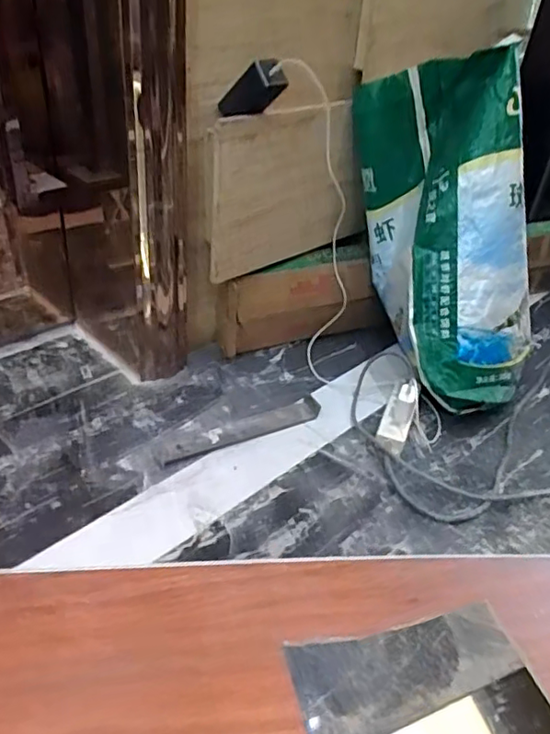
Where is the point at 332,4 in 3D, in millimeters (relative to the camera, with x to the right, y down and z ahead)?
(100, -629, 1016)

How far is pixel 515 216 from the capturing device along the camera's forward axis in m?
1.031

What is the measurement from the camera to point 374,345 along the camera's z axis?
1293 mm

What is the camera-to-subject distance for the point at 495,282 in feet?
3.519

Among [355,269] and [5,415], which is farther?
[355,269]

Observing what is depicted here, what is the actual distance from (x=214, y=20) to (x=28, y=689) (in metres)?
0.880

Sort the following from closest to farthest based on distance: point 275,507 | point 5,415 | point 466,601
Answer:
point 466,601 → point 275,507 → point 5,415

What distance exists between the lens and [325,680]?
724 mm

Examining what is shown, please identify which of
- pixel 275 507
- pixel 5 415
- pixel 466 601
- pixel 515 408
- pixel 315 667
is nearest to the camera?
pixel 466 601

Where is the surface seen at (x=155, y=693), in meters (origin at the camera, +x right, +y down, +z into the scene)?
(-0.068, 0.186, 0.334)

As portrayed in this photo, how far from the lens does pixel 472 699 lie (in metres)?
0.454

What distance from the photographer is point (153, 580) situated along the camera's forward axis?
1.282 ft

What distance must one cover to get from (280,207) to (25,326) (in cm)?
62.0

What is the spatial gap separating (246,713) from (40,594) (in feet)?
0.466

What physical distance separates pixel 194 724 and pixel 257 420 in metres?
0.769

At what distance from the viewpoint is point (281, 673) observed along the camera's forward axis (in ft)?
1.208

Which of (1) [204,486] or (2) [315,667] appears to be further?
(1) [204,486]

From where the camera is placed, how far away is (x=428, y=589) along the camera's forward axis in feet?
1.496

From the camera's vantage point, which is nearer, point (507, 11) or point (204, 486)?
point (204, 486)

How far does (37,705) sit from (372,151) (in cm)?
103.9

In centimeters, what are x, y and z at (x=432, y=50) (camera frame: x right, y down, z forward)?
(31.7, -63.8, 118.0)

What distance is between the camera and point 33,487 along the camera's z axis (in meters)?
0.924

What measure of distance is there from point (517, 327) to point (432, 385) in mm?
192
